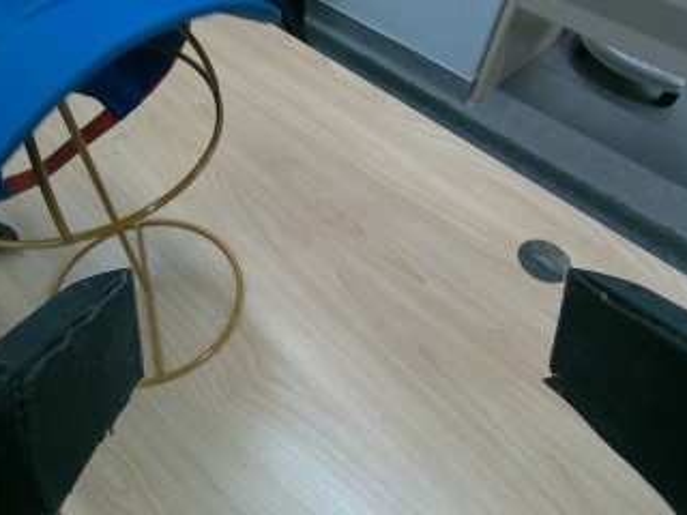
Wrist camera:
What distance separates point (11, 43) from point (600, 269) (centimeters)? 46.6cm
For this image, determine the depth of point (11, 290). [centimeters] 36.1cm
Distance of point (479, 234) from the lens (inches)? 17.9in
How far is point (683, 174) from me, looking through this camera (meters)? 1.470m
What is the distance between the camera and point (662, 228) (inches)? 52.4in
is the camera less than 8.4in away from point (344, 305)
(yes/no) no
